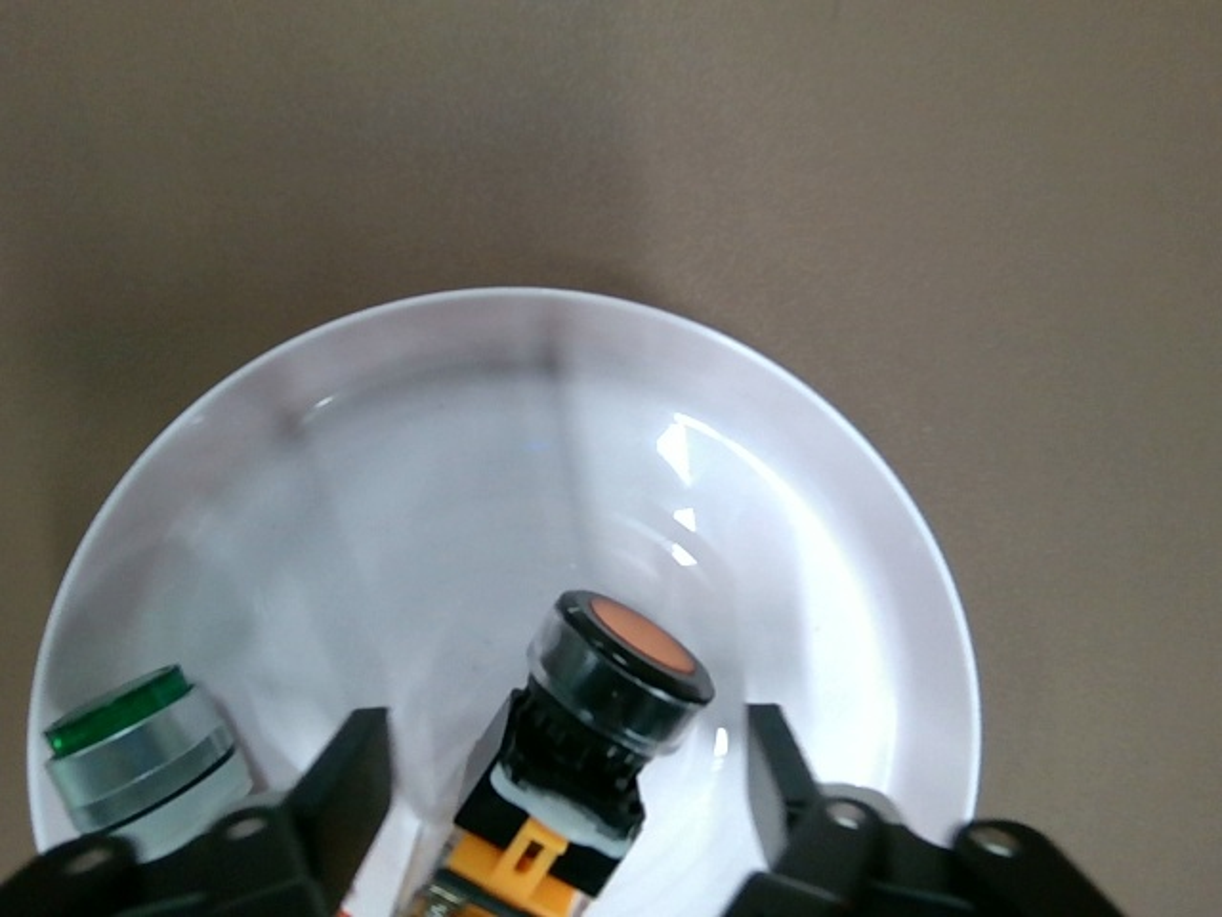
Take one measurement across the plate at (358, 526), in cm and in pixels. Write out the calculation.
Physical size ~ 17.0 cm
Edge pixels: (55, 604), (958, 599)
Size in pixels = sqrt((958 - 55)**2 + (604 - 599)**2) = 903 px
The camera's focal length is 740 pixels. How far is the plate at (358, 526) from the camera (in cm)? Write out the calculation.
Depth = focal length * physical size / size in pixels = 740 * 17.0 / 903 = 13.9 cm
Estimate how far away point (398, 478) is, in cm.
14.8
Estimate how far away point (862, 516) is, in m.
0.15
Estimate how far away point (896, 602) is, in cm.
15.2
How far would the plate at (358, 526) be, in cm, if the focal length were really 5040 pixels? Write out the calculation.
Depth = focal length * physical size / size in pixels = 5040 * 17.0 / 903 = 94.9 cm
